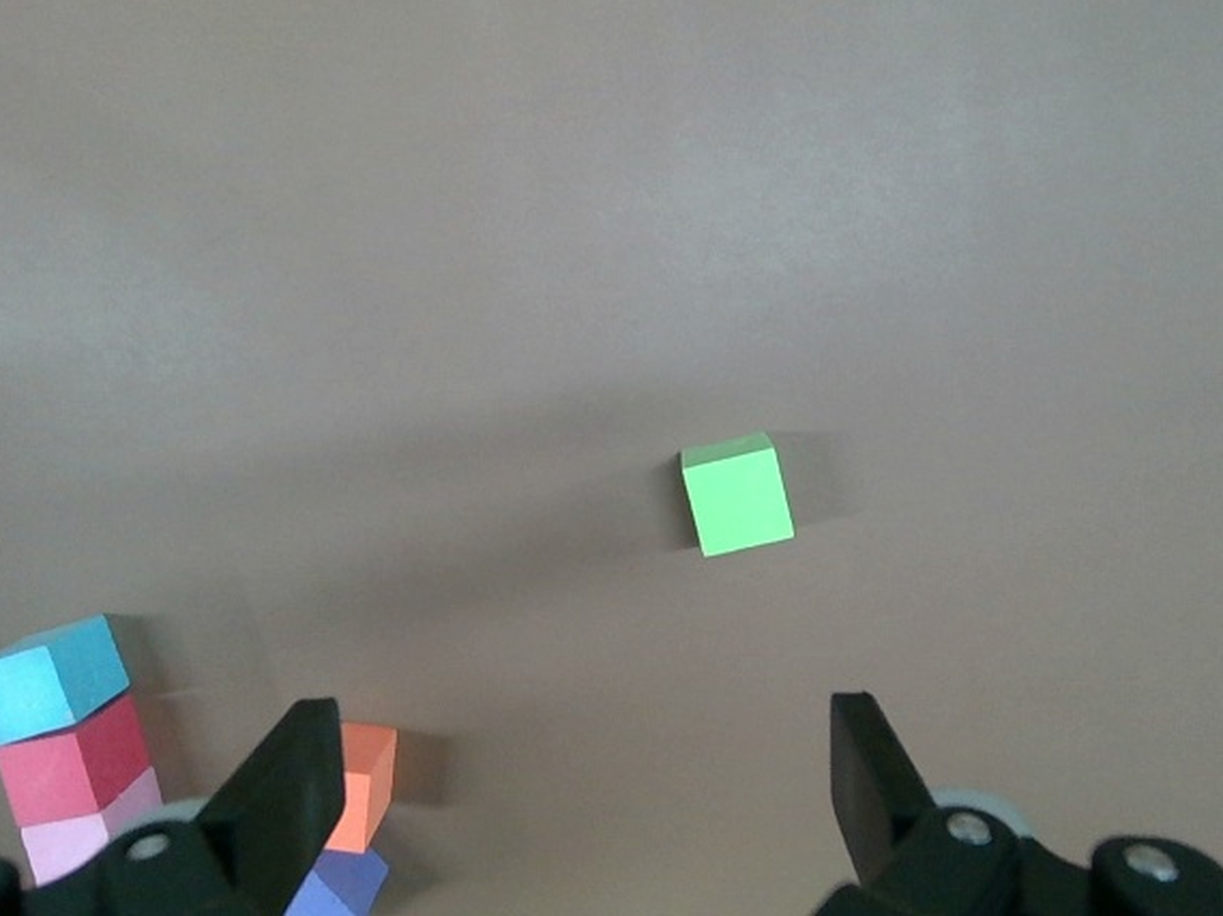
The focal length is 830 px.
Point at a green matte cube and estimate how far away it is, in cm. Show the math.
Location: (737, 496)
Endpoints: (691, 504), (781, 484)
Size in pixels = sqrt((781 - 691)^2 + (504 - 484)^2) = 92 px
Actual size ≈ 5.9 cm
Depth = focal length * actual size / size in pixels = 830 * 5.9 / 92 = 53.2 cm
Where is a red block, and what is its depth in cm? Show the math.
Location: (65, 775)
Endpoints: (62, 732), (96, 811)
Size in pixels = sqrt((96 - 62)^2 + (811 - 732)^2) = 86 px
Actual size ≈ 6.1 cm
Depth = focal length * actual size / size in pixels = 830 * 6.1 / 86 = 58.9 cm
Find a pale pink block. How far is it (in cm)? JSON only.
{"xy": [61, 846], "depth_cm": 57.4}
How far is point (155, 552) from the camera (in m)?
0.608
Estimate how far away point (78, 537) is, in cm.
60.8
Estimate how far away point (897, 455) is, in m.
0.584
